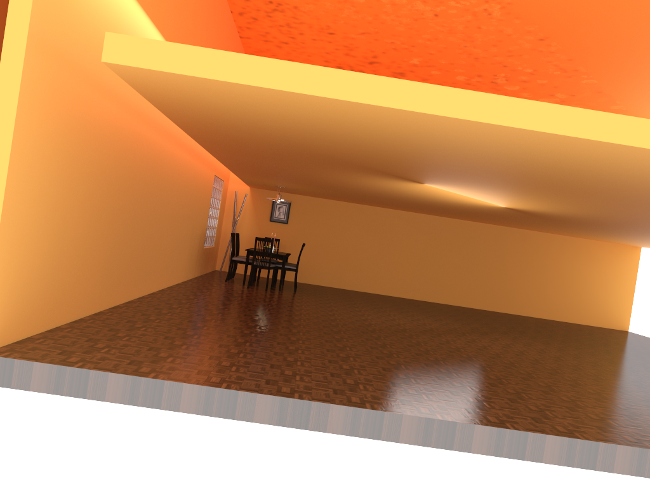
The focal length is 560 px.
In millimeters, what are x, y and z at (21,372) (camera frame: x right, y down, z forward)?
(-1696, 716, 3150)

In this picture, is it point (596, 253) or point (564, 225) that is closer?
point (564, 225)

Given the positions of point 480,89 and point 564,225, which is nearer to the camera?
point 564,225

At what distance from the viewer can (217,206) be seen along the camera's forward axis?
33.8 feet

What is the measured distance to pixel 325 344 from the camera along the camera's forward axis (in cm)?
502

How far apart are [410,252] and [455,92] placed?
26.8 feet

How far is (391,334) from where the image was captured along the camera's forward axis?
6.16 meters

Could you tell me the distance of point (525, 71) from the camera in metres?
9.41

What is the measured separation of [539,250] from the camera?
11.3 metres

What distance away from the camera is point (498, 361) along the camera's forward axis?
18.0 feet

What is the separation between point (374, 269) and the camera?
11.2 m

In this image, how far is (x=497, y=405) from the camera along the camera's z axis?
3.74m

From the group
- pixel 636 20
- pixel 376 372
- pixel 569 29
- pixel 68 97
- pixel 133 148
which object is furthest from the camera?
pixel 569 29

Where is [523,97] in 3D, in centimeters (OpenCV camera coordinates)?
(383, -282, 1085)

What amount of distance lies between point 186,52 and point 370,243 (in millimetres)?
8301

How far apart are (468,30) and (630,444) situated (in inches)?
252

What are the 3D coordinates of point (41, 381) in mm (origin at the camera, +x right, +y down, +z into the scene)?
(-1587, 770, 3153)

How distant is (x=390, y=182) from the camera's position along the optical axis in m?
6.80

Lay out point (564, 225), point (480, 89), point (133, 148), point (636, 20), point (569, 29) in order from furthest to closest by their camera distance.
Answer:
1. point (480, 89)
2. point (564, 225)
3. point (569, 29)
4. point (636, 20)
5. point (133, 148)

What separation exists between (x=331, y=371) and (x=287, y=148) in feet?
7.42

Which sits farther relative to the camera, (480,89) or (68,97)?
(480,89)

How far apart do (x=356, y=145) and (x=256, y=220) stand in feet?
22.1

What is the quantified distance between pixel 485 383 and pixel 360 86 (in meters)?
2.53
